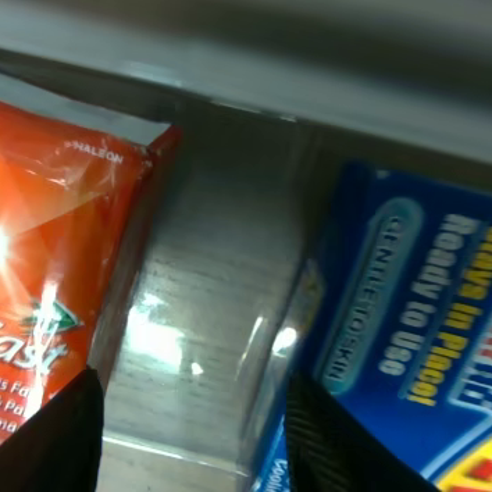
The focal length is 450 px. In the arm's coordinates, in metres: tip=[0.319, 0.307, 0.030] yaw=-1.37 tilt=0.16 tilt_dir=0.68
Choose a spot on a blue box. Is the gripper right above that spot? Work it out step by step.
Blue box: pixel (473, 346)
Where the gripper would land: (203, 323)
Gap right in the image ≈ 0.058 m
Gap up in the image ≈ 0.014 m (as if seen from straight overhead; perspective puts the point's pixel below the landing spot)
Image right, in the arm's axes = (cos(yaw), sin(yaw)) = (cos(-1.37), sin(-1.37)) = (0.199, -0.980)
Image up, in the arm's axes = (-sin(yaw), cos(yaw)) = (0.980, 0.199)
Move = gap right × image right + gap up × image up = 0.058 × (0.199, -0.980) + 0.014 × (0.980, 0.199) = (0.025, -0.054) m
New position = tip + move = (0.319, 0.307) + (0.025, -0.054) = (0.344, 0.253) m
Length of the move = √(0.025² + (-0.054)²) = 0.060 m
Lined up (within 0.02 m)? 0.060 ≥ 0.02, so no
